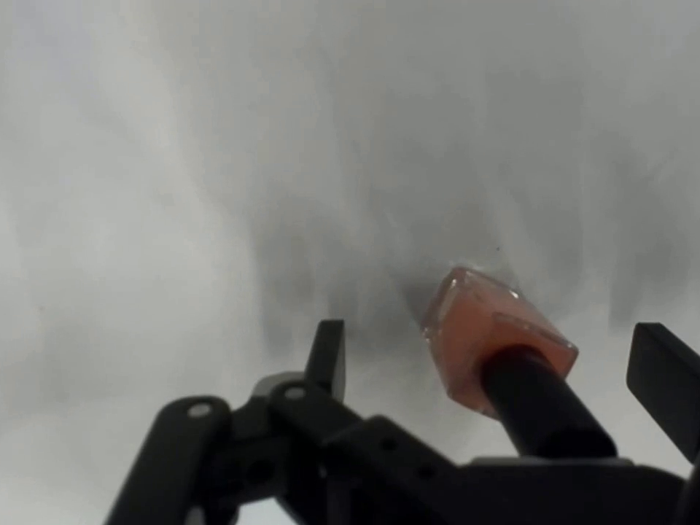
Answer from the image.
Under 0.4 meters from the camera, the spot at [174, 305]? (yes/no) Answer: yes
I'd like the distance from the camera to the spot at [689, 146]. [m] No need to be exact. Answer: 0.16 meters
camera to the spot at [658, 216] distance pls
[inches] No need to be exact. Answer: 7 inches
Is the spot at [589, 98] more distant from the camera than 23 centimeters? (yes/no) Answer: no
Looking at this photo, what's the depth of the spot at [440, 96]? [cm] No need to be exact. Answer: 16 centimeters
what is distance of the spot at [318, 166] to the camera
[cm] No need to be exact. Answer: 16 centimeters
